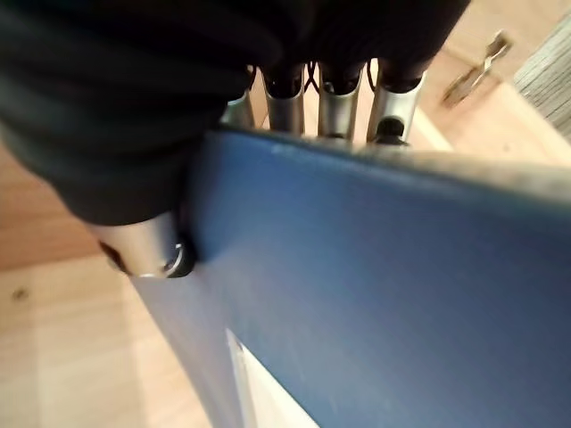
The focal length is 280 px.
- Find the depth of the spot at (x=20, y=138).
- 5.6 centimeters
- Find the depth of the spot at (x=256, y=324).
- 9.2 centimeters
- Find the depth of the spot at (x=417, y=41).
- 6.9 centimeters
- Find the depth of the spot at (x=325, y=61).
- 7.2 centimeters
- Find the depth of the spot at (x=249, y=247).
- 7.9 centimeters
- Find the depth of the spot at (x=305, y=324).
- 7.4 centimeters
